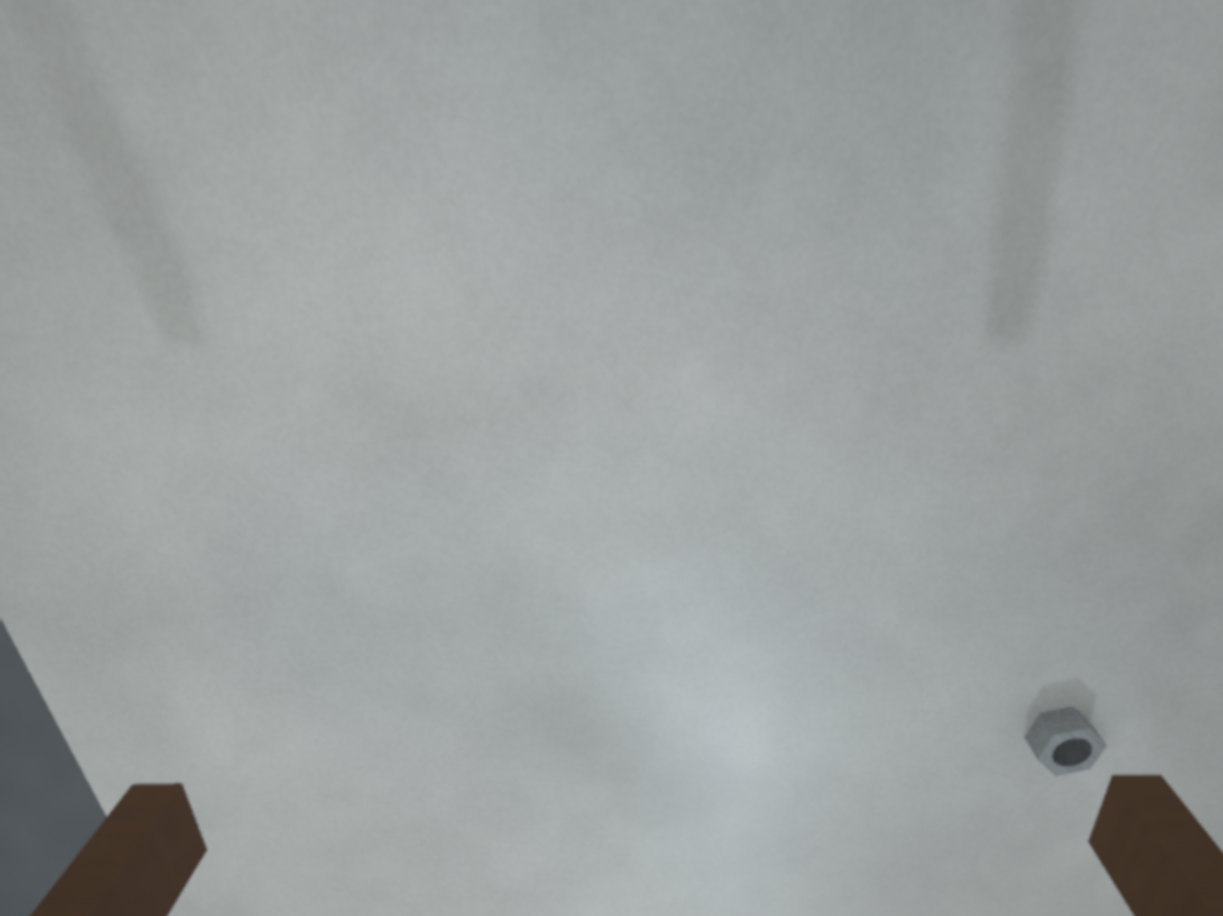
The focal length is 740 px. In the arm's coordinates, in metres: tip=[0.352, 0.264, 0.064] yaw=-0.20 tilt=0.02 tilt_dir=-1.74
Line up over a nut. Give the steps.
Nut: pixel (1072, 751)
Where the gripper would land: (646, 599)
Gap right in the picture ≈ 0.071 m
Gap up in the picture ≈ -0.030 m
Picture right, in the arm's axes = (cos(yaw), sin(yaw)) = (cos(-0.20), sin(-0.20)) = (0.980, -0.199)
Picture up, in the arm's axes = (-sin(yaw), cos(yaw)) = (0.199, 0.980)
Move = gap right * picture right + gap up * picture up = 0.071 * (0.980, -0.199) + (-0.030) * (0.199, 0.980) = (0.064, -0.044) m
New position = tip + move = (0.352, 0.264) + (0.064, -0.044) = (0.416, 0.220) m
Length of the move = sqrt(0.064^2 + (-0.044)^2) = 0.078 m
Lined up to begin with (within 0.02 m)? 0.078 >= 0.02, so no
